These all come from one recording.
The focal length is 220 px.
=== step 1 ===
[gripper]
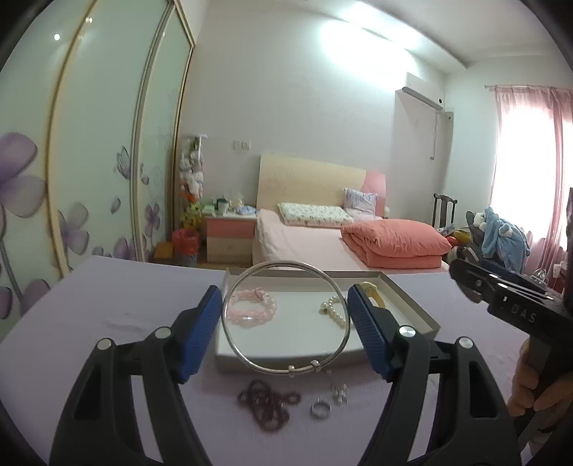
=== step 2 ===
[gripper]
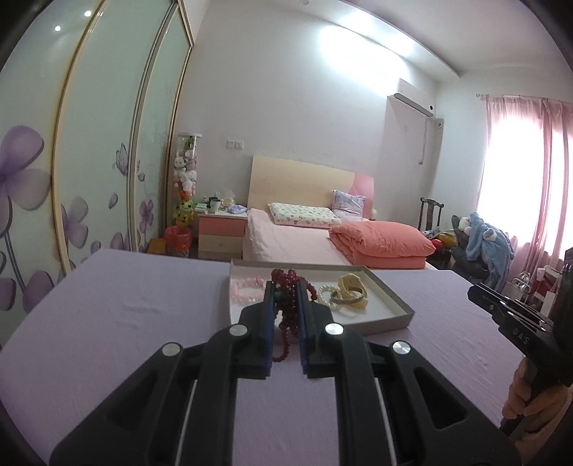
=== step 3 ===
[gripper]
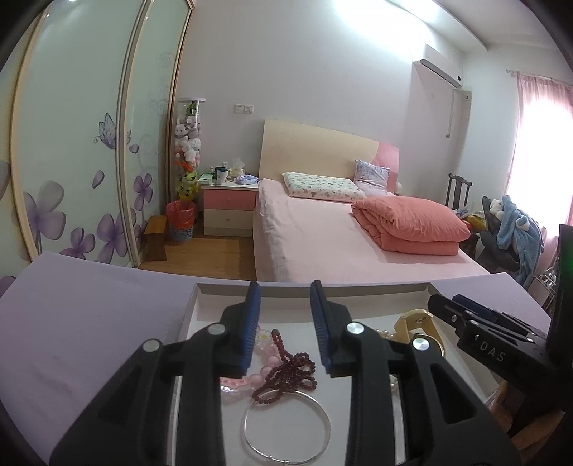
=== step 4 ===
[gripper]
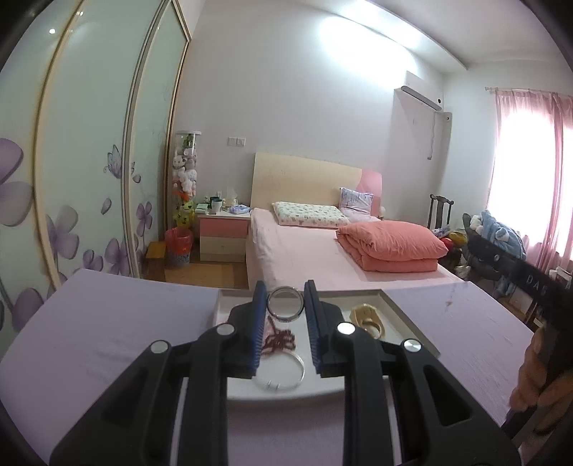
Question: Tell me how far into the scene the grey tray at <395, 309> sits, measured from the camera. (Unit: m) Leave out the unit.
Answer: 0.37

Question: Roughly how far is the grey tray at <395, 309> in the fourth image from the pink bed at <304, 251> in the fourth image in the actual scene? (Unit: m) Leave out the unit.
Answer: 1.05

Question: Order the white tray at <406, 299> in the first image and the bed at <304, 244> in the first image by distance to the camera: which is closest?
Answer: white tray

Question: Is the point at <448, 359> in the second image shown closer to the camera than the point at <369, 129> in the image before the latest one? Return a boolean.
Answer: true

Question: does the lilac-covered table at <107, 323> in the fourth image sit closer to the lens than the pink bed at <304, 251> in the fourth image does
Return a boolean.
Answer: true

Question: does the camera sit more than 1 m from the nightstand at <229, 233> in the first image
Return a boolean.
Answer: true

